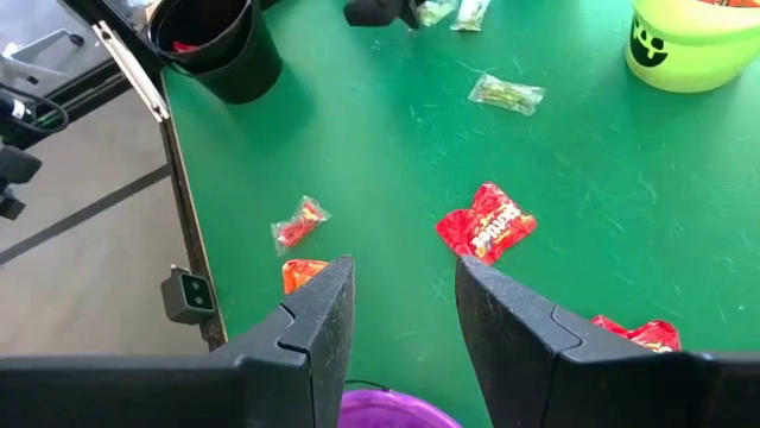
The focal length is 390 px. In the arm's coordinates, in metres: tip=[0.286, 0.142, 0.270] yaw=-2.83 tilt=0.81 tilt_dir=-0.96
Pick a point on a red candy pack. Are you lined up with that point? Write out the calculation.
Red candy pack: at (479, 231)
Spot straight below the gripper: (478, 344)
Error right in the picture: about 0.011 m
Error up in the picture: about 0.107 m
Picture right, in the arm's axes = (cos(yaw), sin(yaw)) = (cos(-2.83), sin(-2.83)) = (-0.952, -0.307)
Picture up, in the arm's axes = (-sin(yaw), cos(yaw)) = (0.307, -0.952)
Move = error right * picture right + error up * picture up = 0.011 * (-0.952, -0.307) + 0.107 * (0.307, -0.952) = (0.022, -0.105) m
Goal = tip + move = (0.286, 0.142) + (0.022, -0.105) = (0.308, 0.037) m
Length of the move = sqrt(0.022^2 + (-0.105)^2) = 0.107 m
Lined up (within 0.02 m)? 0.107 >= 0.02, so no
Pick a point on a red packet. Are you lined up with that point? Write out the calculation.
Red packet: at (656, 334)
Spot straight below the gripper: (478, 344)
Error right in the picture: about 0.144 m
Error up in the picture: about 0.004 m
Picture right, in the arm's axes = (cos(yaw), sin(yaw)) = (cos(-2.83), sin(-2.83)) = (-0.952, -0.307)
Picture up, in the arm's axes = (-sin(yaw), cos(yaw)) = (0.307, -0.952)
Move = error right * picture right + error up * picture up = 0.144 * (-0.952, -0.307) + 0.004 * (0.307, -0.952) = (-0.136, -0.048) m
Goal = tip + move = (0.286, 0.142) + (-0.136, -0.048) = (0.150, 0.094) m
Length of the move = sqrt((-0.136)^2 + (-0.048)^2) = 0.144 m
Lined up (within 0.02 m)? 0.144 >= 0.02, so no
